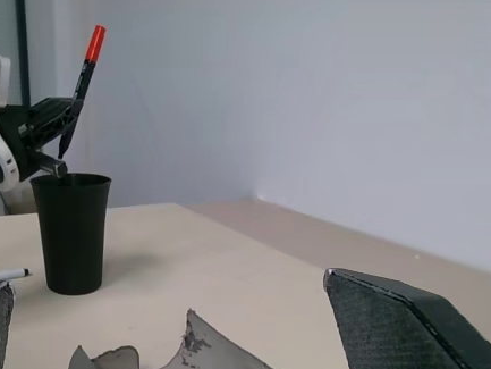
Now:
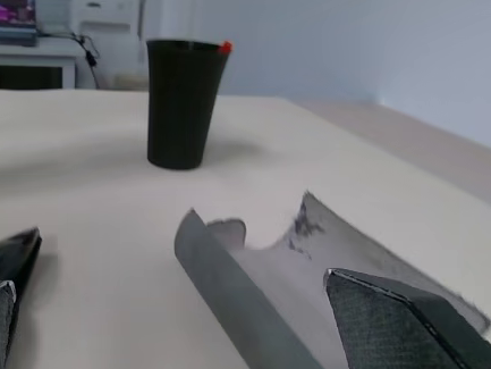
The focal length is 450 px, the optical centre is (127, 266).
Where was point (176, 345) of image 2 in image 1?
out of view
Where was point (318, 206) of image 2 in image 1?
[201, 323]
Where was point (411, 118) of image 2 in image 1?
[285, 210]
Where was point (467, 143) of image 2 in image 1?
[333, 229]
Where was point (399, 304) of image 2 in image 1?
on the gripper
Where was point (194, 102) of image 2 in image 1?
[79, 231]
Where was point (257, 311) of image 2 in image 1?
out of view
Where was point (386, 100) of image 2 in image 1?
[262, 196]
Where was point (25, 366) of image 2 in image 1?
out of view
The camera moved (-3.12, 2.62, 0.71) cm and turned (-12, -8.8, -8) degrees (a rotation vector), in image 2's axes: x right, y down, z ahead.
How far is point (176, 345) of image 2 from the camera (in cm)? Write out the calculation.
Same point in image 1: out of view, so can't triangulate
Estimated depth: about 24.8 cm
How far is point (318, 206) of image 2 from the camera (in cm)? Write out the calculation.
Same point in image 1: (201, 323)
Lens distortion: small
With the camera's turn undone = (201, 323) rotated by (12, 8.8, 8) degrees = (271, 244)
Disparity in x = 271 - 318 = -47 px
Pixels from centre = 271 - 127 = 144 px
Depth = (focal length * move right - pixels from centre * move ahead) / disparity = (450 * (-3.12) - 144 * 0.71) / (-47) = (-1404 - 102.24) / (-47) = -1506.24 / (-47) = 32.0 cm
